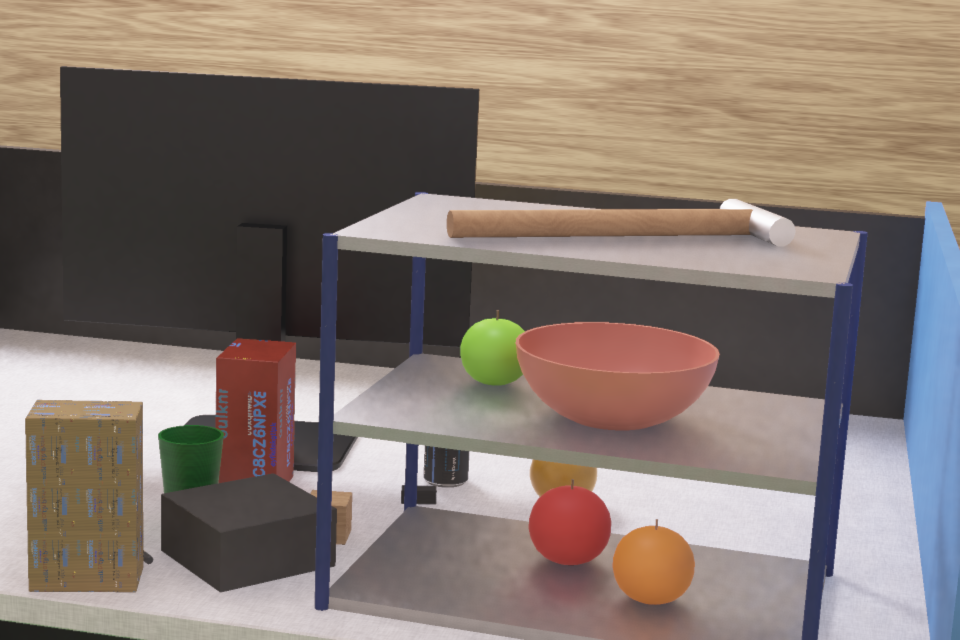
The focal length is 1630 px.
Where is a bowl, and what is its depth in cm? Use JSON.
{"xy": [614, 389], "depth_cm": 145.1}
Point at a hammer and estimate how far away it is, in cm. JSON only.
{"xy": [623, 223], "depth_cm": 150.3}
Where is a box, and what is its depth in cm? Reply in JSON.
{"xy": [84, 495], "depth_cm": 153.4}
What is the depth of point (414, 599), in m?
1.544
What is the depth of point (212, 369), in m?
2.353
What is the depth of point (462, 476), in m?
1.898
